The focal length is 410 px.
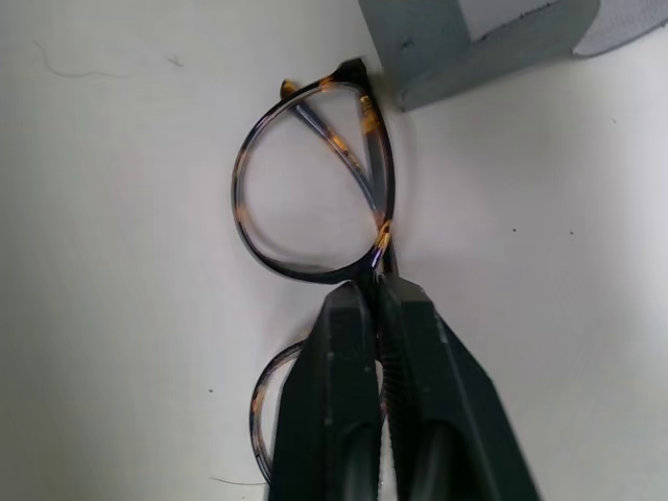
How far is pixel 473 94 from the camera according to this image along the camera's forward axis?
121 mm

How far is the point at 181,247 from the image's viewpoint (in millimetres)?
120

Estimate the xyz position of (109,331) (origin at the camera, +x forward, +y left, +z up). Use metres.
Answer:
(0.118, 0.063, -0.024)

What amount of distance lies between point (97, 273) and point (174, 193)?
32mm

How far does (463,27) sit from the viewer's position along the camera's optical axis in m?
0.096

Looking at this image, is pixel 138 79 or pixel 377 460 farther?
pixel 138 79

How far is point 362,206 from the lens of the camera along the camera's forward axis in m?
0.120

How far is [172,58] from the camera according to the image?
12.3 centimetres

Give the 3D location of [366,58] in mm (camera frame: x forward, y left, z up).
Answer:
(122, -12, 56)

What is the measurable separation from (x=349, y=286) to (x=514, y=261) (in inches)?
2.20

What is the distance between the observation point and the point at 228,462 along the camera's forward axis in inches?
4.67

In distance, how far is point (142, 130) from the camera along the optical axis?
0.122 metres

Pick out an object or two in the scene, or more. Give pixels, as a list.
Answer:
- glasses [314,188]

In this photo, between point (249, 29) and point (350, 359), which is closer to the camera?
point (350, 359)

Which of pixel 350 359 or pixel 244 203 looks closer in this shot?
pixel 350 359

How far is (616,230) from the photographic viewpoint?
0.122 metres

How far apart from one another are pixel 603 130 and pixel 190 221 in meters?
0.126

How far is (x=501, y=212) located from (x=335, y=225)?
0.049 meters
